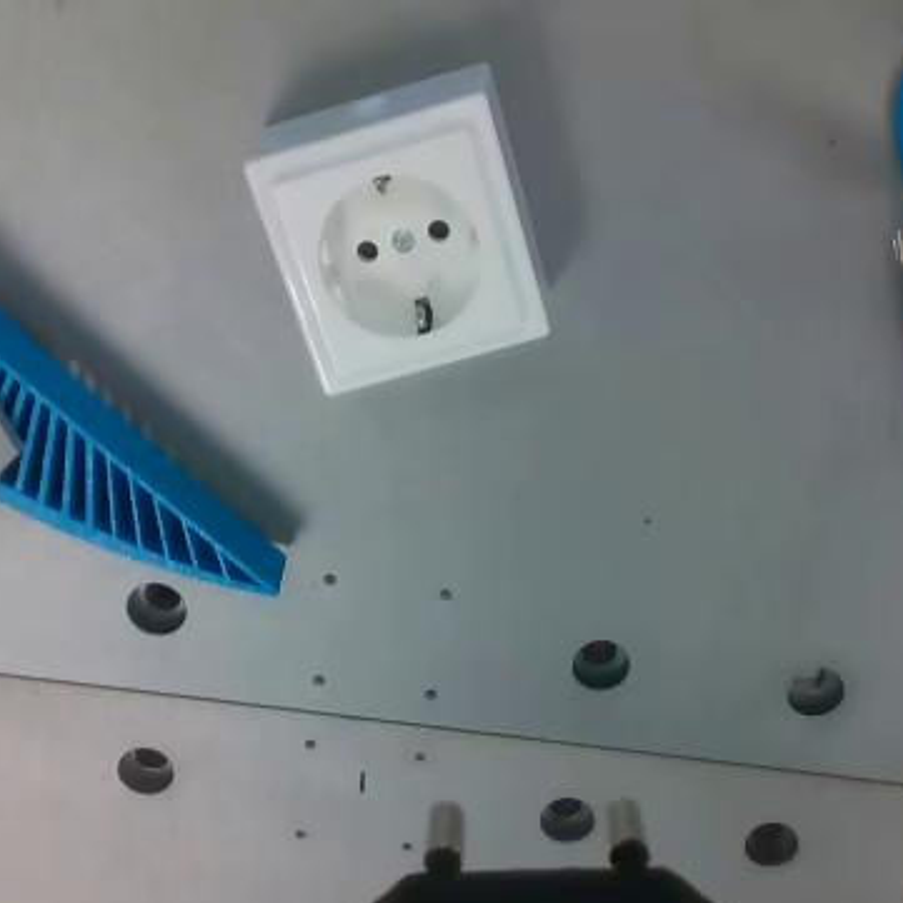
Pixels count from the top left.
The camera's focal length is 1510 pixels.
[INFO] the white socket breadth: 6 cm
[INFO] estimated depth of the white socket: 37 cm
